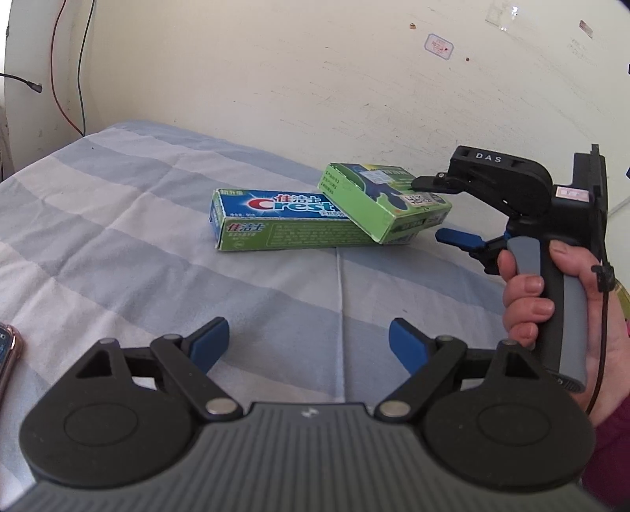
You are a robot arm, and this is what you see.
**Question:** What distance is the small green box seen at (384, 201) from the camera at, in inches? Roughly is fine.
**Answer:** approx. 8 inches

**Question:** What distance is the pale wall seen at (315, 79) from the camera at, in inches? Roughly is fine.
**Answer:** approx. 12 inches

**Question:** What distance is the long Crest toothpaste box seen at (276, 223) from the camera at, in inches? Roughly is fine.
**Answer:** approx. 8 inches

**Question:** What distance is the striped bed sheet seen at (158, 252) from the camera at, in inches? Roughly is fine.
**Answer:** approx. 7 inches

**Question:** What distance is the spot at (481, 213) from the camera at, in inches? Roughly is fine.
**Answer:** approx. 15 inches

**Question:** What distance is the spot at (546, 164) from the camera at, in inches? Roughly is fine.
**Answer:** approx. 12 inches

